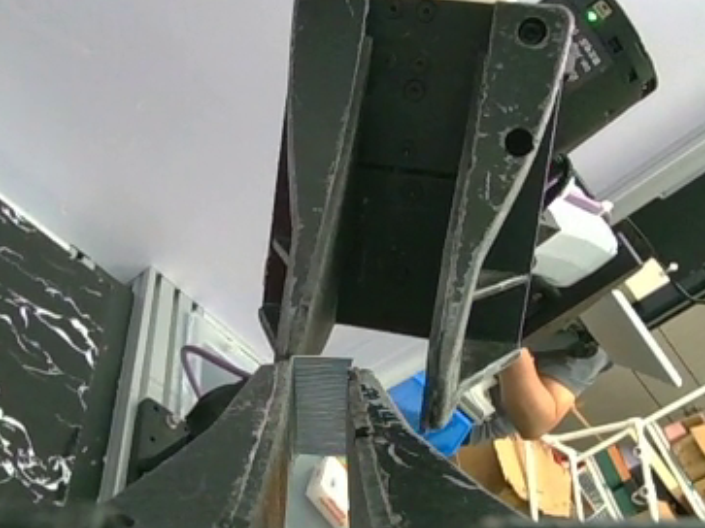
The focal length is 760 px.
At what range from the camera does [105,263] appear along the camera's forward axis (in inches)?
34.82

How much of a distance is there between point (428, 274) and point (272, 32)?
0.572m

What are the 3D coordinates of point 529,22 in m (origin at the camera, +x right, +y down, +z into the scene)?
(0.048, -0.066, 0.211)

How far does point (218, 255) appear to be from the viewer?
90.9cm

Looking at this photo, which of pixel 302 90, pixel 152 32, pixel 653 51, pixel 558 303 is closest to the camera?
pixel 302 90

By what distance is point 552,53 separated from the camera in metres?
0.207

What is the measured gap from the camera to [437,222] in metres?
0.235

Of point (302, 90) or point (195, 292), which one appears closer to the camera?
point (302, 90)

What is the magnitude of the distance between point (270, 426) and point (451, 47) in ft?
0.489

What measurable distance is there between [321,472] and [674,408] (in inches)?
138.97

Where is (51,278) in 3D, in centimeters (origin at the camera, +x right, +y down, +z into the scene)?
(-29.5, 1.5, 72.9)

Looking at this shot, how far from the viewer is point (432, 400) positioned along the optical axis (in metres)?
0.162

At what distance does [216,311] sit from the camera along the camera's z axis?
3.134 feet

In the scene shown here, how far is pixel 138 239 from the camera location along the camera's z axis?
0.873m

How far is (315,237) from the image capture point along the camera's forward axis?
7.34 inches

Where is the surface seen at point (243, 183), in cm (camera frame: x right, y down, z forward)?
(-12.3, -9.0, 85.5)

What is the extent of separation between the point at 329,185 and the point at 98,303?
0.632 meters

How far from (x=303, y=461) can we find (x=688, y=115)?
1.921ft

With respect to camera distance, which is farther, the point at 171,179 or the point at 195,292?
the point at 195,292

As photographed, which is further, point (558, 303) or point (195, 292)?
point (195, 292)

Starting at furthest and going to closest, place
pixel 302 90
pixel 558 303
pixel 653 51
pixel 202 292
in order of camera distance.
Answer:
pixel 202 292 → pixel 653 51 → pixel 558 303 → pixel 302 90

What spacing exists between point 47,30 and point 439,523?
749 mm

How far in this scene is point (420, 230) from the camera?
236 mm
